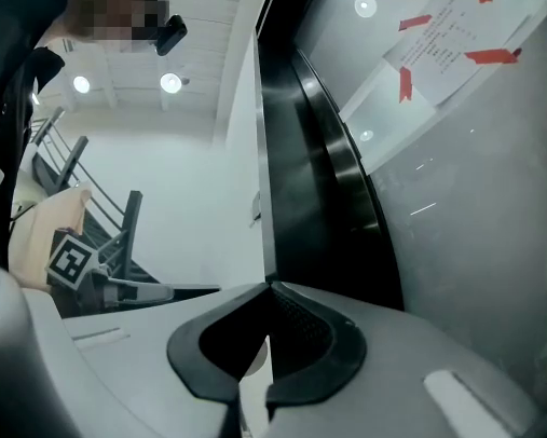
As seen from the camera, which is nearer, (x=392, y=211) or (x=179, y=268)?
(x=392, y=211)

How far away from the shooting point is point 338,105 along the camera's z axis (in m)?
0.449

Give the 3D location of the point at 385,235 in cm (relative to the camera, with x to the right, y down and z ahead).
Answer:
(24.7, 4.1, 32.1)

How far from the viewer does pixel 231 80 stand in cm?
301.8

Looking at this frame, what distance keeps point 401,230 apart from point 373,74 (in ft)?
1.338

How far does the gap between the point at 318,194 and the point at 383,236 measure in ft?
0.611

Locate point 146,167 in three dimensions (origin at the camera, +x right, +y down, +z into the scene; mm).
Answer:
(-3083, -1185, 3201)

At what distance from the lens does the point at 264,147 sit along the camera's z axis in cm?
42.5

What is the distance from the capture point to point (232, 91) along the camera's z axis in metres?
3.240

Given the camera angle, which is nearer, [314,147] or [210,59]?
[314,147]

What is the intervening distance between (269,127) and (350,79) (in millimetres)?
312

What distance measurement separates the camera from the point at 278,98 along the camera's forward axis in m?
0.522

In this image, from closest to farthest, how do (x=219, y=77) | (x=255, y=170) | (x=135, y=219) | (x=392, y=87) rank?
(x=392, y=87)
(x=255, y=170)
(x=135, y=219)
(x=219, y=77)

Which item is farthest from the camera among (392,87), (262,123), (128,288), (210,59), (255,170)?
(210,59)

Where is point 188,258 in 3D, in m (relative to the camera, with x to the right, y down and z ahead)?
(-1.697, 0.813, 3.023)

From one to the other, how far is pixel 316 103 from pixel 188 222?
3.372 m

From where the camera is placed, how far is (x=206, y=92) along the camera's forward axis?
12.134ft

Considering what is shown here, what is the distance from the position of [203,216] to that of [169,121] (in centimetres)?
317.1

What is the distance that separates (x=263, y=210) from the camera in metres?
0.394

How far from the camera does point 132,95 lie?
10.623 feet

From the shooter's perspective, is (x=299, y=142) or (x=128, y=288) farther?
(x=299, y=142)

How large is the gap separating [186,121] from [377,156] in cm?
530.0

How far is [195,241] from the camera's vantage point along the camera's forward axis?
3.166 m
